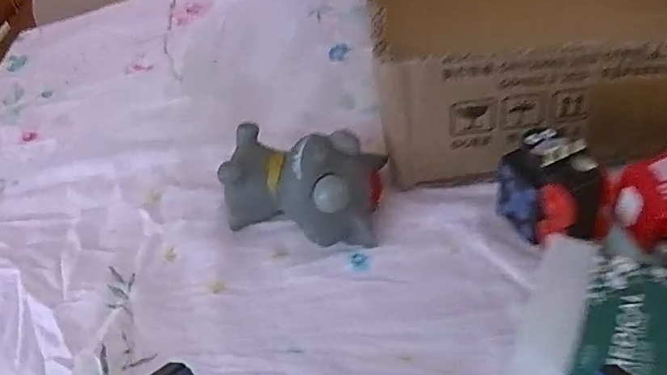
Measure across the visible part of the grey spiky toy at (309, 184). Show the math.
Real size ~ 7.3 cm
Endpoints: (217, 173), (378, 193)
Size in pixels = sqrt((378 - 217)**2 + (193 - 173)**2) = 162 px
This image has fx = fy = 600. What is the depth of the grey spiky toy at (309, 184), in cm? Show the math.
Distance from the camera = focal length * real size / size in pixels = 600 * 7.3 / 162 = 27.0 cm
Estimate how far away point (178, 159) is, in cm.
31.7
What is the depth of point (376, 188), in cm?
27.7
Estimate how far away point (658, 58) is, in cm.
25.2
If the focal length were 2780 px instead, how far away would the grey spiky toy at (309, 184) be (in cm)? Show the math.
Distance from the camera = focal length * real size / size in pixels = 2780 * 7.3 / 162 = 125.3 cm
